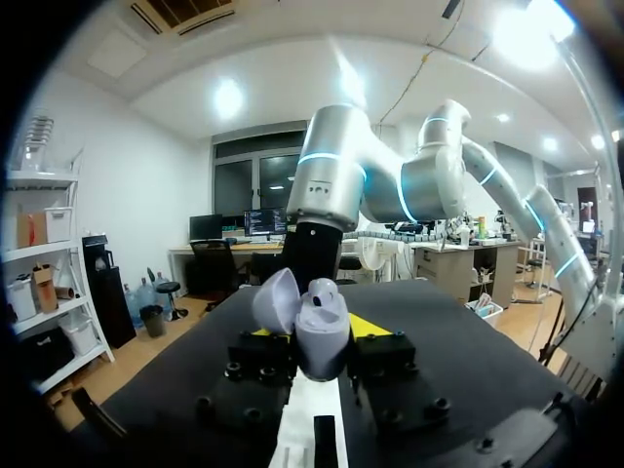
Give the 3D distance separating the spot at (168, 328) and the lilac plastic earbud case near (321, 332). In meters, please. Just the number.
2.28
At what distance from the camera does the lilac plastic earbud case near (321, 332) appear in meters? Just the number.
0.09
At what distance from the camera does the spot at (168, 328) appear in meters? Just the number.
1.51
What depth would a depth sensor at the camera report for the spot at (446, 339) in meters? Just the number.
0.30
